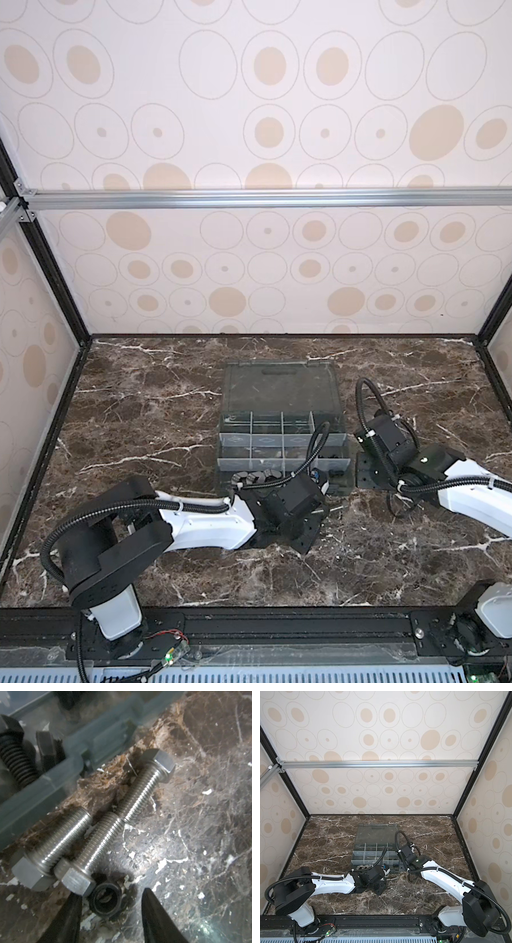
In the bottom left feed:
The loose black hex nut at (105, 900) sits 1.0 cm from the gripper's fingertips.
